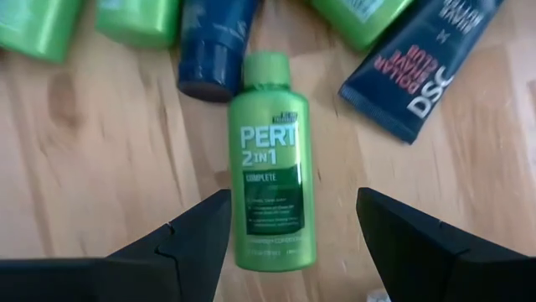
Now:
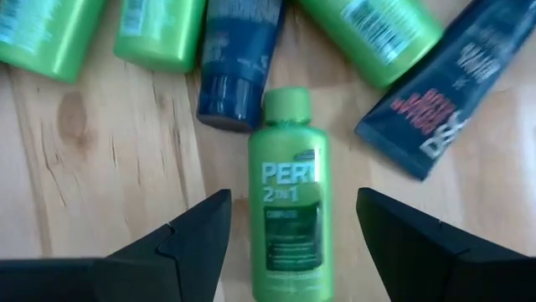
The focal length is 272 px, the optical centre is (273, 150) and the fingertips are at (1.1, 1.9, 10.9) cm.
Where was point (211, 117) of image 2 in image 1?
[192, 85]
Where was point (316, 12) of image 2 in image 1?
out of view
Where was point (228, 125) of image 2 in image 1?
[209, 94]
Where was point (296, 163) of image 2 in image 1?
[274, 126]
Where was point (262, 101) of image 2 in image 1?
[242, 68]
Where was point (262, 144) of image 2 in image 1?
[240, 109]
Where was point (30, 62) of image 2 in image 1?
[16, 42]
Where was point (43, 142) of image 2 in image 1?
[35, 124]
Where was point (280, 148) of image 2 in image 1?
[258, 112]
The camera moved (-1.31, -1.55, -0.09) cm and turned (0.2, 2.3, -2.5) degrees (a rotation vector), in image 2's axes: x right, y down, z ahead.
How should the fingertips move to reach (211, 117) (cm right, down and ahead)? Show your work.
Same point in image 1: (192, 85)
Lens distortion: small
Without the rotation = (192, 85) rotated by (-0.2, -2.3, 2.5) degrees = (183, 81)
Disparity in y = 81 - 117 = -36 px
Pixels from centre = 81 - 150 = -69 px
Depth = (focal length * move down - pixels from centre * move ahead) / disparity = (272 * (-1.55) - (-69) * (-0.09)) / (-36) = (-421.6 - 6.21) / (-36) = -427.81 / (-36) = 11.9 cm
Right of the camera = (x - centre x) * depth / focal length = (211 - 273) * 11.9 / 272 = -2.7 cm
Down from the camera = (y - centre y) * depth / focal length = (117 - 150) * 11.9 / 272 = -1.4 cm
Offset = (right, down, depth) - fingertips = (-2.7, -1.4, 11.9) - (1.1, 1.9, 10.9) = (-3.8, -3.3, 1.0) cm
Between the fingers? no
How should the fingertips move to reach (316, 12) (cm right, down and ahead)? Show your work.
Same point in image 1: out of view, so can't triangulate
Depth by eye: about 12.6 cm
Right of the camera = (x - centre x) * depth / focal length = (316 - 273) * 12.6 / 272 = 2.0 cm
Down from the camera = (y - centre y) * depth / focal length = (12 - 150) * 12.6 / 272 = -6.4 cm
Offset = (right, down, depth) - fingertips = (2.0, -6.4, 12.6) - (1.1, 1.9, 10.9) = (0.9, -8.3, 1.7) cm
Between the fingers? no
